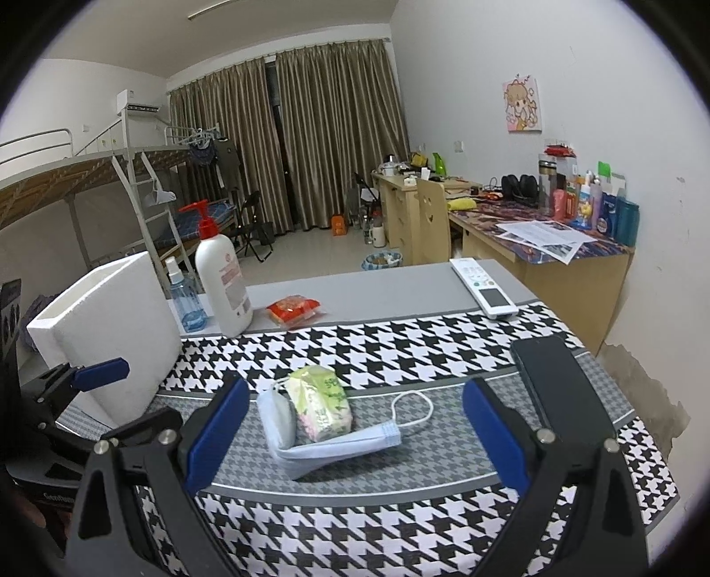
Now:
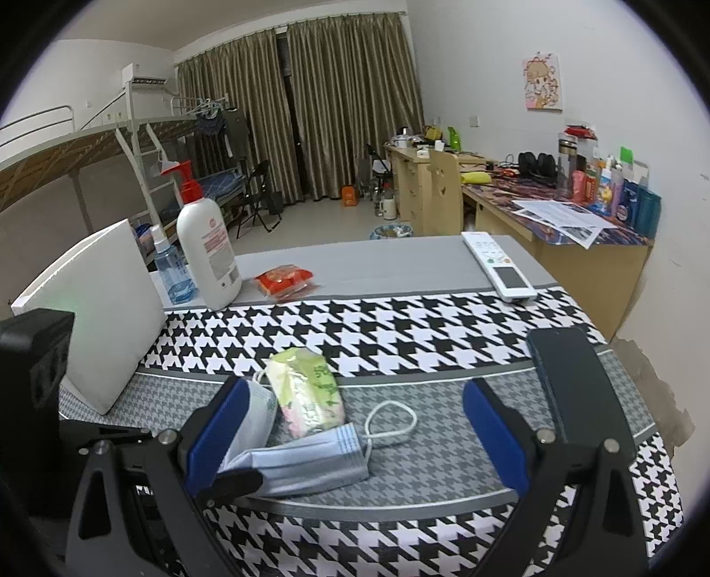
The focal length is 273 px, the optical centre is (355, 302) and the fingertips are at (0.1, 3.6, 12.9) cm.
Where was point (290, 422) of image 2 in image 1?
[307, 426]
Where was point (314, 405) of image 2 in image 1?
[325, 410]
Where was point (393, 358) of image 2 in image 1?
[396, 372]
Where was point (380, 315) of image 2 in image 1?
[382, 337]
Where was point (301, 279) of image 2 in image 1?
[310, 308]
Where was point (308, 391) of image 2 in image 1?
[320, 399]
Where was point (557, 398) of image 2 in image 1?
[539, 396]
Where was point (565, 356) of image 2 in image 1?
[546, 361]
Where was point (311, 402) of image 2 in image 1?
[322, 408]
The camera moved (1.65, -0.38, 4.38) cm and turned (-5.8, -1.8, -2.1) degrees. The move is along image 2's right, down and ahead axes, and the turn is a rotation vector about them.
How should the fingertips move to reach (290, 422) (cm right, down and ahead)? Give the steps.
In image 1: (307, 426)
Lens distortion: small
Without the rotation = (307, 426) rotated by (5.8, 1.8, 2.1) degrees = (314, 392)
Shift in y = 392 - 422 = -30 px
Pixels from centre = 392 - 302 = 90 px
Depth = (focal length * move down - pixels from centre * move ahead) / shift = (273 * (-0.38) - 90 * 4.38) / (-30) = (-103.74 - 394.2) / (-30) = -497.94 / (-30) = 16.6 cm
Right of the camera: about -4.3 cm
Down from the camera: about 8.0 cm
Offset = (right, down, depth) - fingertips = (-4.3, 8.0, 16.6) - (0.1, 3.6, 12.9) = (-4.4, 4.4, 3.7) cm
Between the fingers? no
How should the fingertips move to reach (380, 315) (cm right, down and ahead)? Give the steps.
In image 1: (382, 337)
Lens distortion: small
Without the rotation = (382, 337) rotated by (5.8, 1.8, 2.1) degrees = (390, 310)
Shift in x = 390 - 380 = 10 px
Pixels from centre = 390 - 355 = 35 px
Depth = (focal length * move right - pixels from centre * move ahead) / shift = (273 * 1.65 - 35 * 4.38) / 10 = (450.45 - 153.3) / 10 = 297.15 / 10 = 29.7 cm
Right of the camera = (x - centre x) * depth / focal length = (380 - 355) * 29.7 / 273 = 2.7 cm
Down from the camera = (y - centre y) * depth / focal length = (315 - 302) * 29.7 / 273 = 1.4 cm
Offset = (right, down, depth) - fingertips = (2.7, 1.4, 29.7) - (0.1, 3.6, 12.9) = (2.6, -2.2, 16.8) cm
Between the fingers? no
